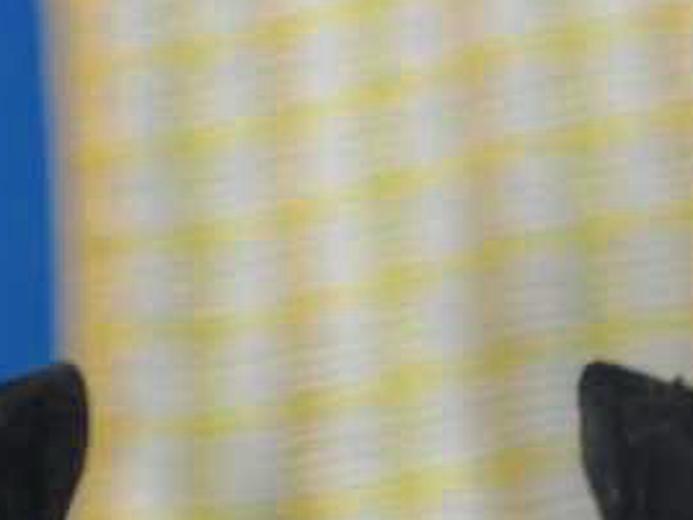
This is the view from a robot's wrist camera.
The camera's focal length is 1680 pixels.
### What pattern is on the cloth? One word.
Checked

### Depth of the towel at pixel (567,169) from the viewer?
22.0 centimeters

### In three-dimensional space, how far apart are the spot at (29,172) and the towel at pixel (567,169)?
7.6 centimeters

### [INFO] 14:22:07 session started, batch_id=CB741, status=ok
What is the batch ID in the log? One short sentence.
The batch ID is CB741.

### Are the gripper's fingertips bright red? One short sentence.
No, the gripper's fingertips are black.

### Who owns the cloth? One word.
Unknown

